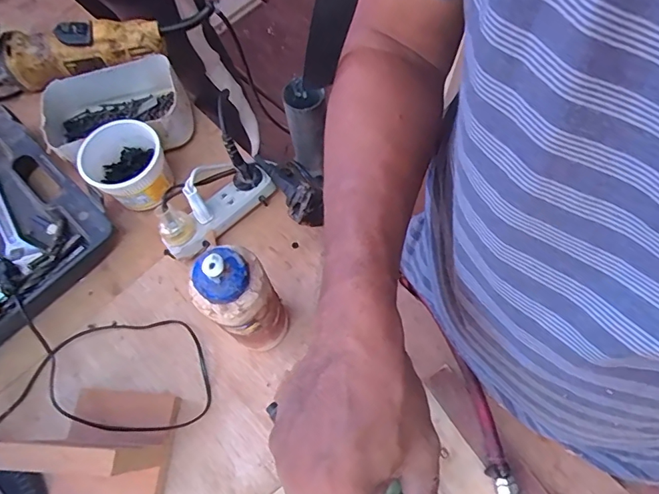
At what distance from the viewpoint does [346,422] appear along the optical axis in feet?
0.791

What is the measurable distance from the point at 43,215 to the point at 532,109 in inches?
24.01

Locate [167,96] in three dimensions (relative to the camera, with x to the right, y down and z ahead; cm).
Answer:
(-23.2, -21.7, 67.6)

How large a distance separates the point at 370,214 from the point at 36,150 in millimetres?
545

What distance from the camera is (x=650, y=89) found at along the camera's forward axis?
168 mm

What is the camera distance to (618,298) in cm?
21.3

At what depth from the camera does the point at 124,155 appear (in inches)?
23.68

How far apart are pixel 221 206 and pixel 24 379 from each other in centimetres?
29.1

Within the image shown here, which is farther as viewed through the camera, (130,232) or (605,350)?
(130,232)

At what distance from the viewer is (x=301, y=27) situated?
1.893m

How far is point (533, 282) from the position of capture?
24.0 centimetres

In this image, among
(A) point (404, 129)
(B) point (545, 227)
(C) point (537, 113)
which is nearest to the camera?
(C) point (537, 113)

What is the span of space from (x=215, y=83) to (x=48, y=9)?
38.1 centimetres

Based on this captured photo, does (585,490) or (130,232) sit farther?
(130,232)

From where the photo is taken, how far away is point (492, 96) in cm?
21.3

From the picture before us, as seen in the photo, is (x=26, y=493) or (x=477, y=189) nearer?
(x=477, y=189)

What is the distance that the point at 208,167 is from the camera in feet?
1.840

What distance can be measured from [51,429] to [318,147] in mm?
428

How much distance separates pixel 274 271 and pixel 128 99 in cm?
35.1

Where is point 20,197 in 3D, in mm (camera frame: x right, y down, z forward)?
(-413, -67, 634)

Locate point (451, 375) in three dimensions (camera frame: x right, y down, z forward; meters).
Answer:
(0.132, 0.138, 0.499)

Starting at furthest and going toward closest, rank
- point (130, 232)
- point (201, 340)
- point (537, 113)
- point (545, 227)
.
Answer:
point (130, 232) → point (201, 340) → point (545, 227) → point (537, 113)

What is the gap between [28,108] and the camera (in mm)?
743
